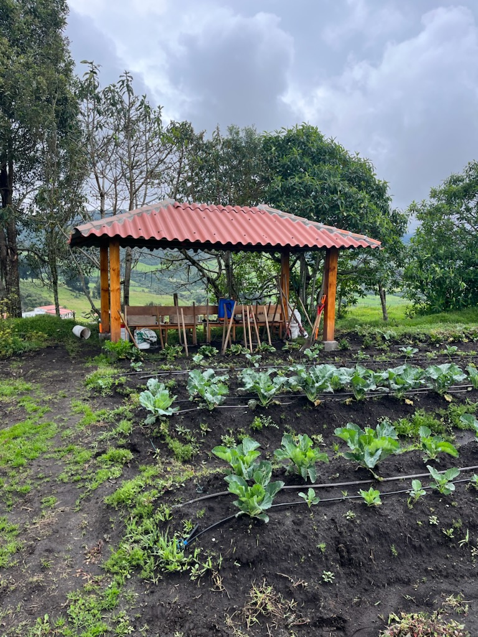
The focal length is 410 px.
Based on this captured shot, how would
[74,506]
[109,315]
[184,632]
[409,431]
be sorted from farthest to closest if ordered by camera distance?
[109,315] → [409,431] → [74,506] → [184,632]

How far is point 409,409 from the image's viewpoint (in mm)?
5480

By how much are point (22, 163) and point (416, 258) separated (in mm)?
13133

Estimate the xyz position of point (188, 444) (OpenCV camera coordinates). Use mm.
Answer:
(-561, 1393, 4523)

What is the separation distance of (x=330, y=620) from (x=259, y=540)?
645 millimetres

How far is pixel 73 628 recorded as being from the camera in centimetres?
241

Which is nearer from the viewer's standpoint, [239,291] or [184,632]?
[184,632]

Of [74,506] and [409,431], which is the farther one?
[409,431]

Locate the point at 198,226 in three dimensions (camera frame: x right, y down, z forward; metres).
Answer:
(-0.89, -2.06, 9.10)

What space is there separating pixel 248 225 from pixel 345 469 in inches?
270

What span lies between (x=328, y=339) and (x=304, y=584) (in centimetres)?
727

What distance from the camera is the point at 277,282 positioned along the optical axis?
478 inches

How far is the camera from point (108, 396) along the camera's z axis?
6.04 m

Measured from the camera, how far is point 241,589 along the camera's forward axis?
2596 millimetres

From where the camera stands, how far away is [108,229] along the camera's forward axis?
793 centimetres

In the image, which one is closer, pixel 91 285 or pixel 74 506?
pixel 74 506

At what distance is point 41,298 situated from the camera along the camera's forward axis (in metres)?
17.6

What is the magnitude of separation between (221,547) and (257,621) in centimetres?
55

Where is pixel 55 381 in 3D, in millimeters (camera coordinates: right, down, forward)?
(-3168, 1077, 7047)

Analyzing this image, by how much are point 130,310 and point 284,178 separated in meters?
6.54

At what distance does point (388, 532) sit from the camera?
9.84 feet

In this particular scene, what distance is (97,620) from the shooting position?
245 cm

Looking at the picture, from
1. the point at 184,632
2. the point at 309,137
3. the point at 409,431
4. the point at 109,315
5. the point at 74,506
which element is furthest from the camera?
the point at 309,137
